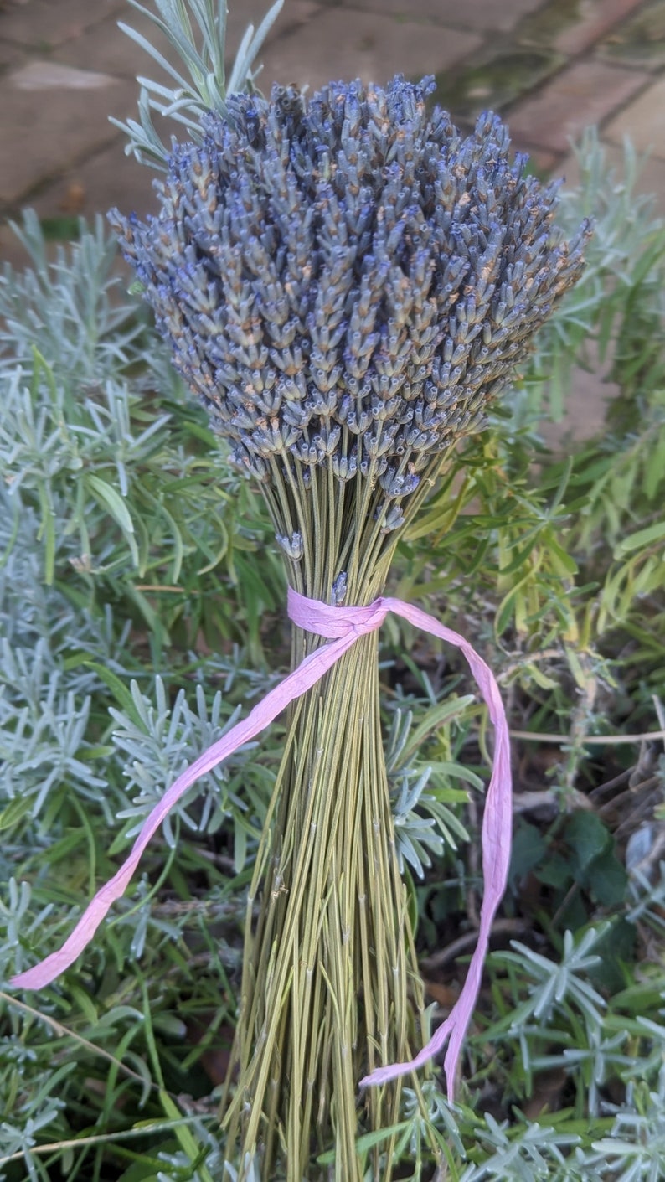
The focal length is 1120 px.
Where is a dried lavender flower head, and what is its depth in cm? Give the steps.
Position in the image: (348, 276)
Edge pixels: (136, 272), (575, 279)
Size in the image = sqrt((575 - 136)^2 + (279 - 272)^2) = 439 px
Physical size: about 11.5 cm
Depth = focal length * physical size / size in the image = 1120 * 11.5 / 439 = 29.3 cm
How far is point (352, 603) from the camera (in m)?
0.337
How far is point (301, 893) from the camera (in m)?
0.349
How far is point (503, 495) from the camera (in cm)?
42.1
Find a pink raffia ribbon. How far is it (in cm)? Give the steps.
Position in the image: (255, 722)
Edge pixels: (25, 988), (492, 676)
Size in the image = sqrt((492 - 25)^2 + (988 - 676)^2) = 562 px
Physical size: about 18.5 cm
Depth = focal length * physical size / size in the image = 1120 * 18.5 / 562 = 36.9 cm
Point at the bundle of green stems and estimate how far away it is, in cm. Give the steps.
Position in the image: (325, 877)
Edge pixels: (307, 1173), (331, 463)
Size in the image = sqrt((331 - 307)^2 + (1173 - 463)^2) = 710 px
Physical size: about 22.5 cm
Depth = focal length * physical size / size in the image = 1120 * 22.5 / 710 = 35.5 cm
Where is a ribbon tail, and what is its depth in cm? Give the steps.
Position in the image: (492, 857)
Edge pixels: (452, 1098), (471, 644)
Size in the image = sqrt((471 - 452)^2 + (1098 - 644)^2) = 454 px
Physical size: about 15.7 cm
Depth = focal length * physical size / size in the image = 1120 * 15.7 / 454 = 38.7 cm
